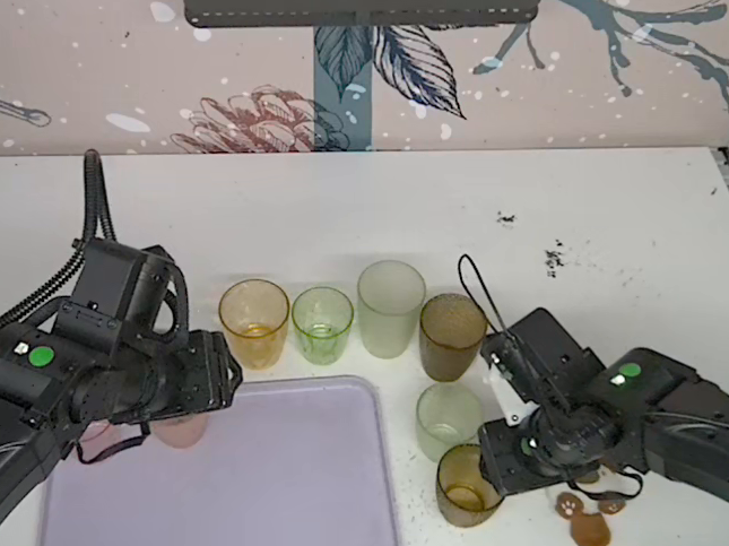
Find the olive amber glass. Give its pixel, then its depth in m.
(465, 496), 0.898 m
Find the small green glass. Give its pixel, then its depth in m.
(322, 314), 0.997 m
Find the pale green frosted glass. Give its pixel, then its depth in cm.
(391, 292), 94.9 cm
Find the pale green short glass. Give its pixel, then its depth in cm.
(447, 414), 93.6 cm
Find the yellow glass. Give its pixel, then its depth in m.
(252, 309), 0.980 m
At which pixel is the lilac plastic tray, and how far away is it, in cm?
(287, 505), 89.1 cm
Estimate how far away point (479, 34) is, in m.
1.12
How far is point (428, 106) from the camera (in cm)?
121.2
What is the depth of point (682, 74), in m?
1.16
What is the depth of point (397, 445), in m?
0.94
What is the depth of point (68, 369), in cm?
52.1
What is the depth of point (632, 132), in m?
1.23
